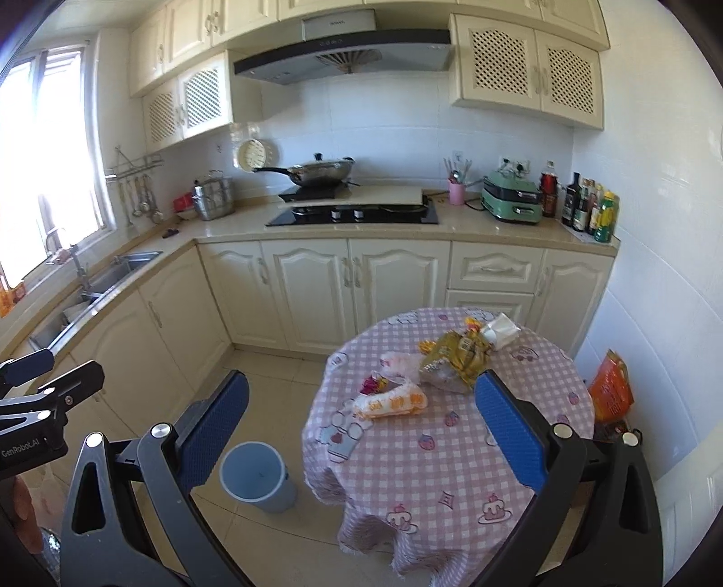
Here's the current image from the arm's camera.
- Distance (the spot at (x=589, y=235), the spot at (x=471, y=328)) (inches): 35
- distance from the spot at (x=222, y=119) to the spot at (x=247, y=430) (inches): 61
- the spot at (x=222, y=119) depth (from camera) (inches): 42
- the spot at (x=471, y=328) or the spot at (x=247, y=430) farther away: spot at (x=247, y=430)
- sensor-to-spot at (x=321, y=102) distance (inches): 48
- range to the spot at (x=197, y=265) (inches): 48
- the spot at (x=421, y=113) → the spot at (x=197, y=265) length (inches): 54
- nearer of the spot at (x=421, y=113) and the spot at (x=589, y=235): spot at (x=589, y=235)
